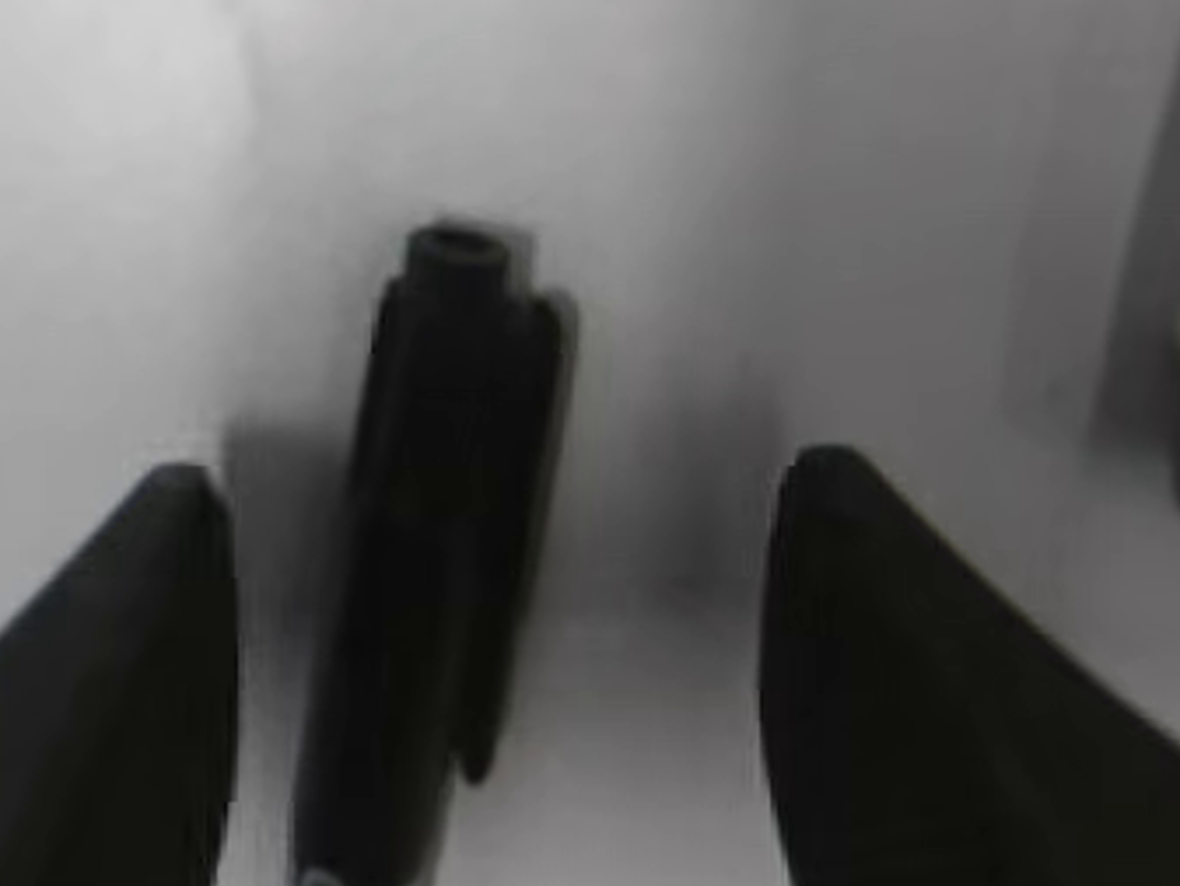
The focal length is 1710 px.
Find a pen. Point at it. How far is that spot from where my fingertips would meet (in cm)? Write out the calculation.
Where the fingertips would meet: at (505, 594), depth ~ 12.1 cm
Pen: at (449, 474), depth ~ 11.6 cm
Ahead = object depth - fingertip depth = 11.6 - 12.1 = -0.5 cm
Right of the fingertips ~ -0.4 cm
Down from the fingertips ~ -0.9 cm
Distance = sqrt(ahead**2 + right**2 + down**2) = sqrt((-0.5)**2 + (-0.4)**2 + (-0.9)**2) = 1.1 cm
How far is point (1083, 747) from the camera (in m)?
0.082
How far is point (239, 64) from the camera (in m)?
0.117
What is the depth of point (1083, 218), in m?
0.118
